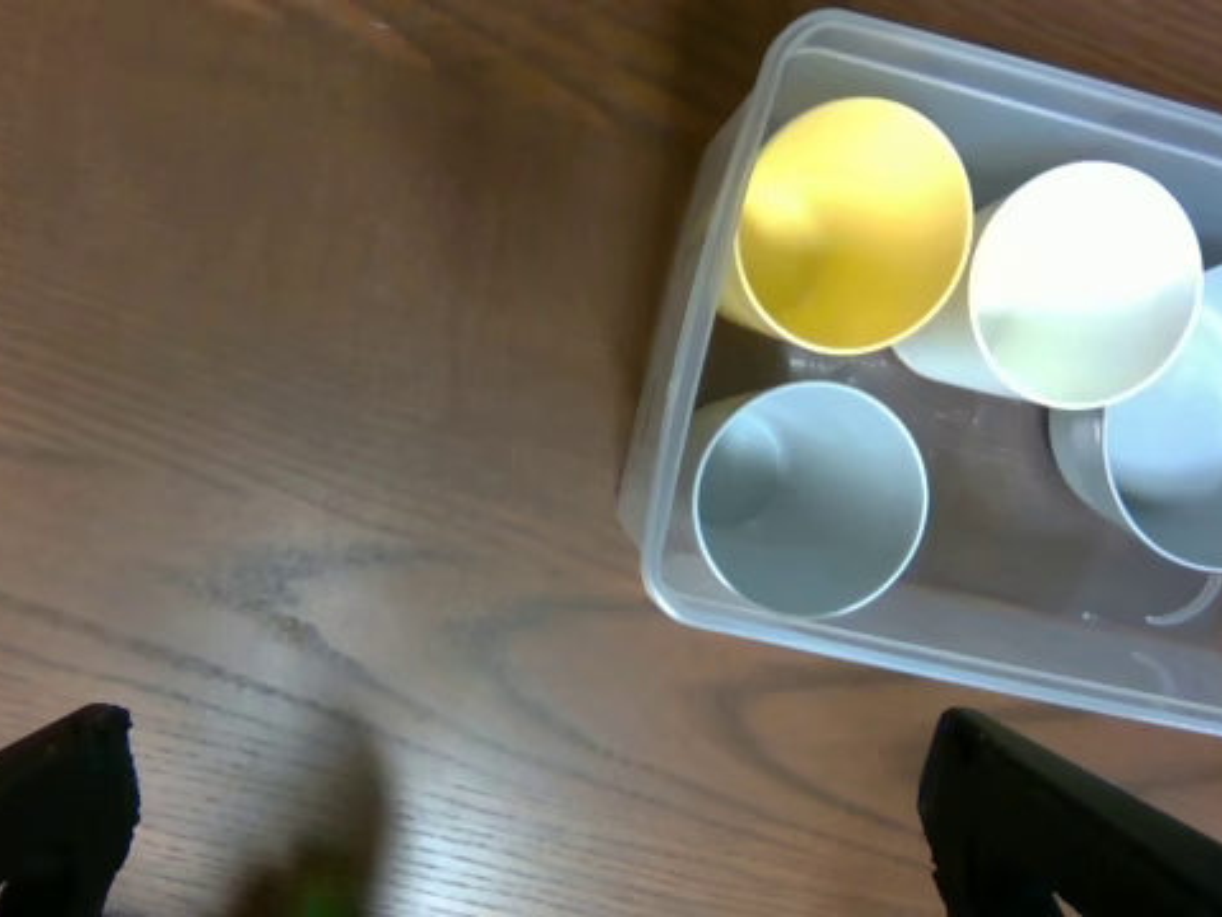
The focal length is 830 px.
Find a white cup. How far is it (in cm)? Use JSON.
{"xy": [1057, 332], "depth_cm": 27.6}
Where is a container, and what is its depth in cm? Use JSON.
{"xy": [1039, 612], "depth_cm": 36.5}
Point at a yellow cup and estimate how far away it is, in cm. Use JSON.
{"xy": [859, 212], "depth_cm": 29.5}
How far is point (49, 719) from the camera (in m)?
0.333
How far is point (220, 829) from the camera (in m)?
0.345
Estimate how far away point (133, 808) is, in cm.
9.7
